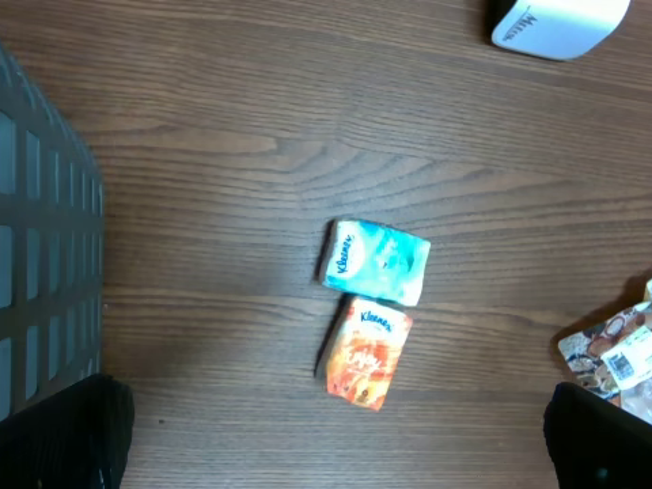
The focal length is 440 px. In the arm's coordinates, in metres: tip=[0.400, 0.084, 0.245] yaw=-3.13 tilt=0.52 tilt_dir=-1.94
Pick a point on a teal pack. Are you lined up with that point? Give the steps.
Teal pack: at (374, 265)
Going straight down, the gripper lands at: (266, 295)
Gap right in the image ≈ 0.076 m
Gap up in the image ≈ 0.023 m
Image right, in the arm's axes = (cos(yaw), sin(yaw)) = (cos(-3.13), sin(-3.13)) = (-1.000, -0.012)
Image up, in the arm's axes = (-sin(yaw), cos(yaw)) = (0.012, -1.000)
Move = gap right * image right + gap up * image up = 0.076 * (-1.000, -0.012) + 0.023 * (0.012, -1.000) = (-0.076, -0.024) m
Goal = tip + move = (0.400, 0.084) + (-0.076, -0.024) = (0.324, 0.060) m
Distance to move = sqrt((-0.076)^2 + (-0.024)^2) = 0.080 m
Lined up (within 0.02 m)? 0.080 >= 0.02, so no
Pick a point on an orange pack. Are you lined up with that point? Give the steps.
Orange pack: at (364, 352)
Going straight down, the gripper lands at: (266, 295)
Gap right in the image ≈ 0.072 m
Gap up in the image ≈ -0.042 m
Image right, in the arm's axes = (cos(yaw), sin(yaw)) = (cos(-3.13), sin(-3.13)) = (-1.000, -0.012)
Image up, in the arm's axes = (-sin(yaw), cos(yaw)) = (0.012, -1.000)
Move = gap right * image right + gap up * image up = 0.072 * (-1.000, -0.012) + (-0.042) * (0.012, -1.000) = (-0.073, 0.041) m
Goal = tip + move = (0.400, 0.084) + (-0.073, 0.041) = (0.327, 0.125) m
Distance to move = sqrt((-0.073)^2 + 0.041^2) = 0.084 m
Lined up (within 0.02 m)? 0.084 >= 0.02, so no
